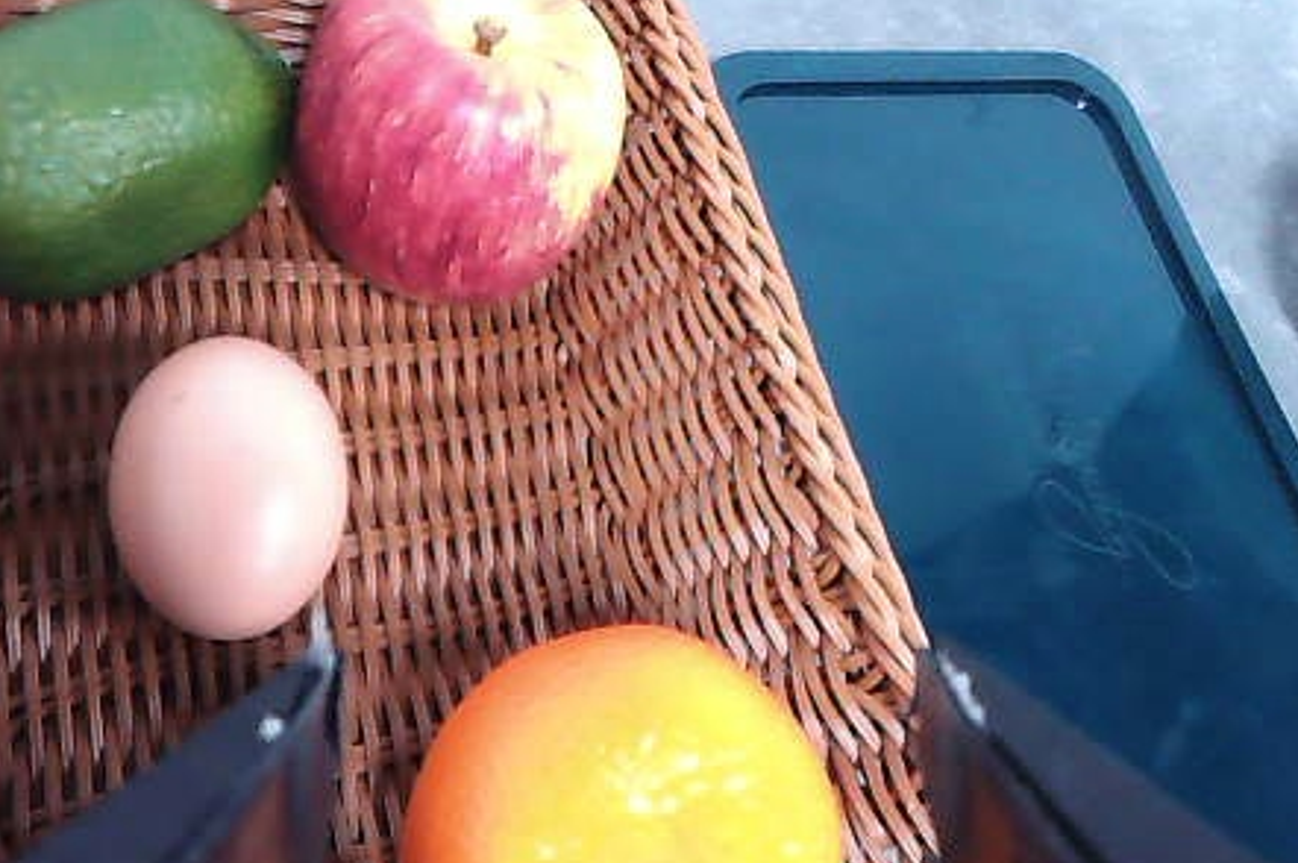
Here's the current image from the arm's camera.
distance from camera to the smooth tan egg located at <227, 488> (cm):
24.4
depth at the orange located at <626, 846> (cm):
21.8
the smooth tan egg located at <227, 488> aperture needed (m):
0.043
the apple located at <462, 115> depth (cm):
26.7
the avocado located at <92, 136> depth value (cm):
25.5
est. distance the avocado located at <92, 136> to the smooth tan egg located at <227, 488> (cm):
7.3
